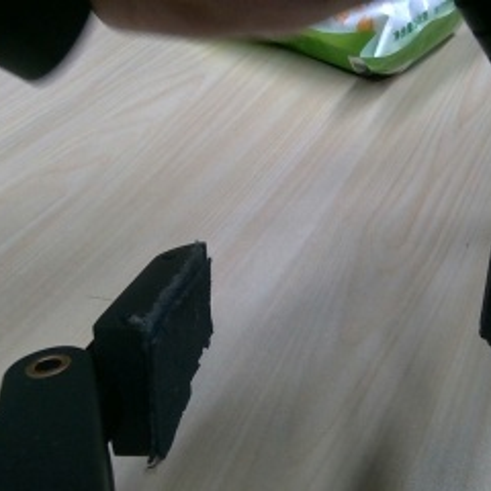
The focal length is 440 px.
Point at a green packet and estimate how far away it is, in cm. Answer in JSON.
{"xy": [379, 35], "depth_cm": 24.5}
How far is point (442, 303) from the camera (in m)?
0.171
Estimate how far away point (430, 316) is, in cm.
16.8
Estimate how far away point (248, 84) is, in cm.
28.5
